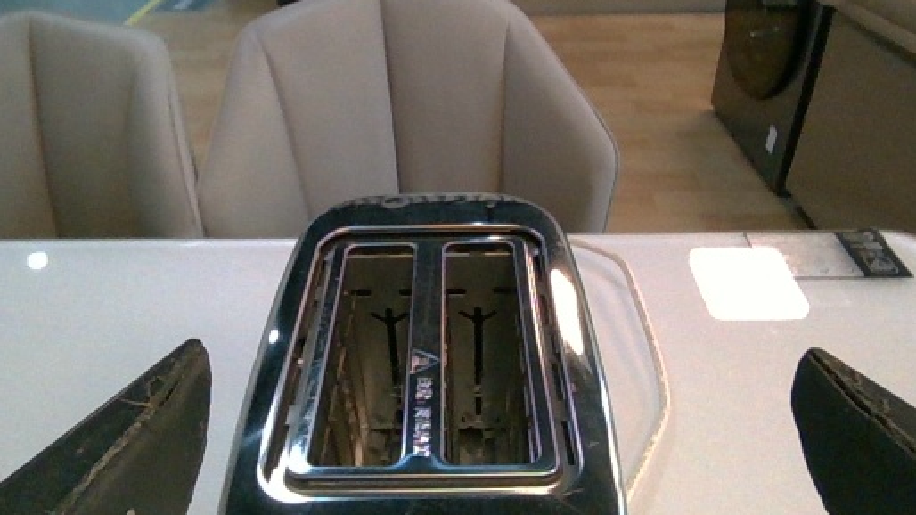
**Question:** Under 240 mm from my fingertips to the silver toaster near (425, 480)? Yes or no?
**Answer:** yes

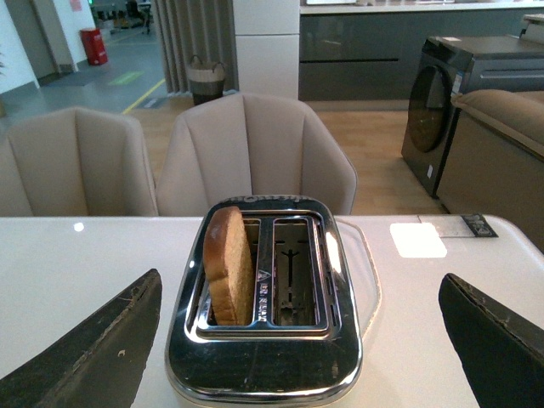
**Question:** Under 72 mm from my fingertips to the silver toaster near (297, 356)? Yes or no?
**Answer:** no

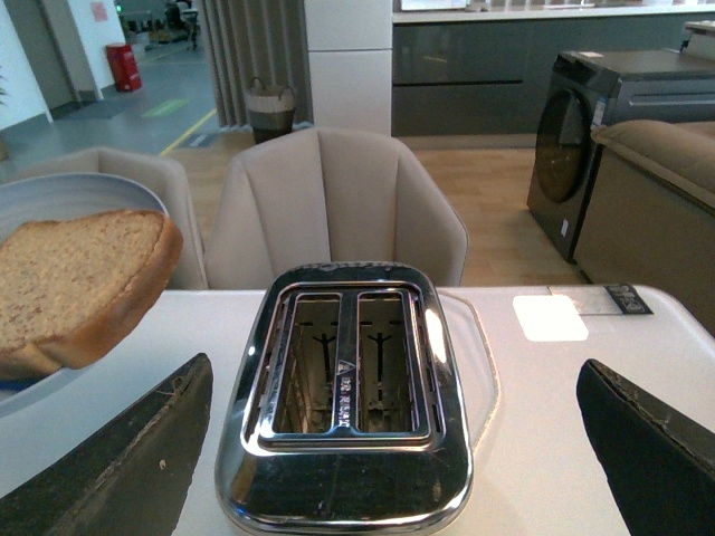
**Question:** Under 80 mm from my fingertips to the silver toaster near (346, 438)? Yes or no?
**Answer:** no

